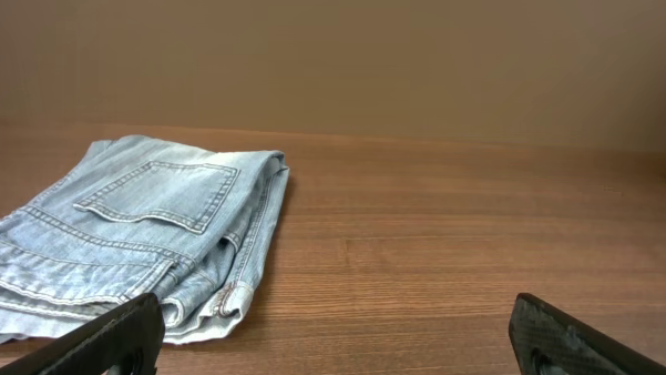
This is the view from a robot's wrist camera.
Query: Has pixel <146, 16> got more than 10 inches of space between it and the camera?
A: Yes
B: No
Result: A
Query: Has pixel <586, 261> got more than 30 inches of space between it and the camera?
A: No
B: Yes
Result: A
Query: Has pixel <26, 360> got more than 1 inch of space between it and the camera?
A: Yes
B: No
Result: A
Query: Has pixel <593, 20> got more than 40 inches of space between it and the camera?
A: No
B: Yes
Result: A
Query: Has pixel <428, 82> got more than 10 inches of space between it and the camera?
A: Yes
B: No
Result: A
